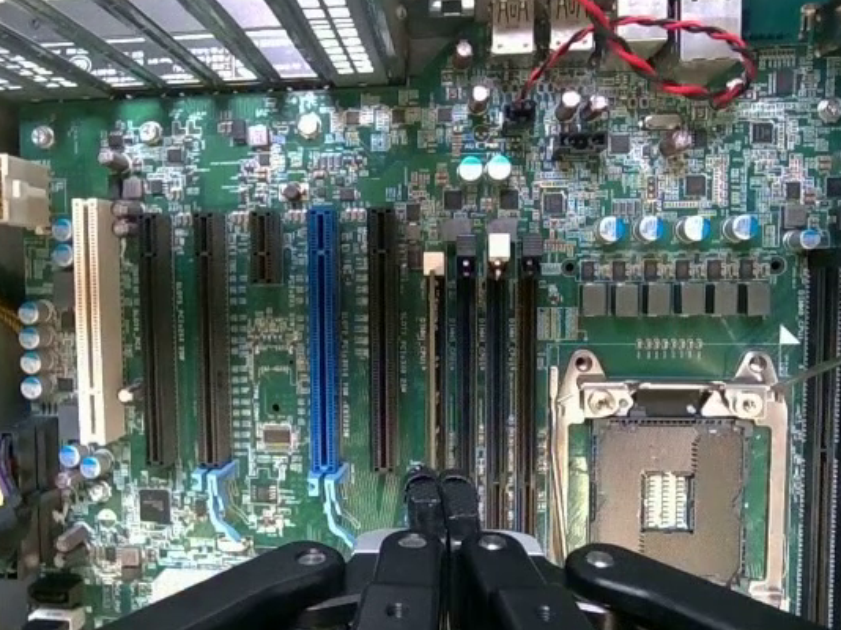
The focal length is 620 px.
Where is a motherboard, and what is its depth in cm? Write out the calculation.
Location: (303, 295)
Edge pixels: (25, 335), (806, 319)
Span in the image = sqrt((806 - 25)^2 + (335 - 319)^2) = 781 px
Physical span ≈ 26.9 cm
Distance from the camera = focal length * physical span / span in the image = 620 * 26.9 / 781 = 21.4 cm
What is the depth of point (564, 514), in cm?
21.2
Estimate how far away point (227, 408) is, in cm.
22.3
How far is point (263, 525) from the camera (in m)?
0.226
